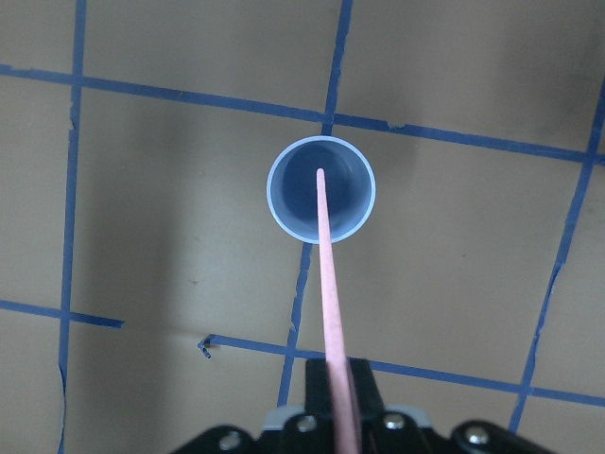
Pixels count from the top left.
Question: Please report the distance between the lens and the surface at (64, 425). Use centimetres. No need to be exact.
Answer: The surface at (64, 425) is at a depth of 49cm.

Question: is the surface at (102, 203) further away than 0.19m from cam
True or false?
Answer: true

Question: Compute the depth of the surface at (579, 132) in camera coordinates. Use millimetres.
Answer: The surface at (579, 132) sits 401mm from the camera.

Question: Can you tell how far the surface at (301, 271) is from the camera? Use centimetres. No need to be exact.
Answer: From where the picture was taken, the surface at (301, 271) is about 44cm away.

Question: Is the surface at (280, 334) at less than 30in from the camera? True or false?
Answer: true

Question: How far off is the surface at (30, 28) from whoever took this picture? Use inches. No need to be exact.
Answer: The surface at (30, 28) sits 16in from the camera.

